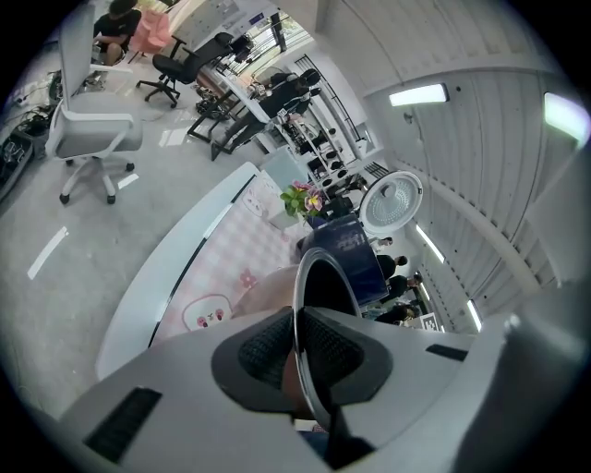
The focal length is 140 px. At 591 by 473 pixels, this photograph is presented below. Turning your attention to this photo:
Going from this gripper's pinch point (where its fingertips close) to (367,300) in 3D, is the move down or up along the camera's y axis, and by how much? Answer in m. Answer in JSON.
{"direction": "down", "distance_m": 0.108}

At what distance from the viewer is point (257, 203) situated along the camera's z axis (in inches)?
14.80

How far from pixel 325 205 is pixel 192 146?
9.587 feet

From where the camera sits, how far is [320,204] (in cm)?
35.7

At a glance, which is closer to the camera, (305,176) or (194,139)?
(194,139)

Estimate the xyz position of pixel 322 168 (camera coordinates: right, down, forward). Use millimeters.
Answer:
(727, -1806, 3325)

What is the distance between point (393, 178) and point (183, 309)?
58.5cm

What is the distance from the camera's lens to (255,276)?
0.27 m

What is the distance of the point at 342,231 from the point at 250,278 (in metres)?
0.25

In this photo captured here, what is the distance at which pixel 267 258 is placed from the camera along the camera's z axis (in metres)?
0.32

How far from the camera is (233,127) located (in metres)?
1.33

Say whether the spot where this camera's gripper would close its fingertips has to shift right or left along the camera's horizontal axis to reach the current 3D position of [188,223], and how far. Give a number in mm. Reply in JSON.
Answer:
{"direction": "left", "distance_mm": 175}

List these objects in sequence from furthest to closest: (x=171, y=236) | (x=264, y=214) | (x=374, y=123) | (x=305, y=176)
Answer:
(x=374, y=123) → (x=305, y=176) → (x=264, y=214) → (x=171, y=236)

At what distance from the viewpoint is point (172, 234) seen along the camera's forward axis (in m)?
0.16

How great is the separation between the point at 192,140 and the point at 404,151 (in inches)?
159.93

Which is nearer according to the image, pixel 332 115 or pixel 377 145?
pixel 332 115

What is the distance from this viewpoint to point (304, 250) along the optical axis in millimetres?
407

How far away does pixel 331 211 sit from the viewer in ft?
11.06

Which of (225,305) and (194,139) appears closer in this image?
(225,305)

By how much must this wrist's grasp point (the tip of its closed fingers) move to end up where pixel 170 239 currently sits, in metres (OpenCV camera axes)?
(-0.179, -0.052, 0.046)

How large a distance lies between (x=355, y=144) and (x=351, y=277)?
3.69m

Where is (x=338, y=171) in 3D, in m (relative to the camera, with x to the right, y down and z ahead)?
(1.041, -1.602, 3.040)

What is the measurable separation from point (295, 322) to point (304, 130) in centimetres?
353.7

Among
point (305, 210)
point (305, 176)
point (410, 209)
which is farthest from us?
point (305, 176)

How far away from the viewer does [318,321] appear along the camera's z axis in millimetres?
88

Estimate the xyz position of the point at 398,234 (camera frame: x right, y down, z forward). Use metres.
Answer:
(3.329, -0.156, 3.880)

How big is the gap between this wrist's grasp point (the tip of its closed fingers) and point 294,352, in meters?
0.04
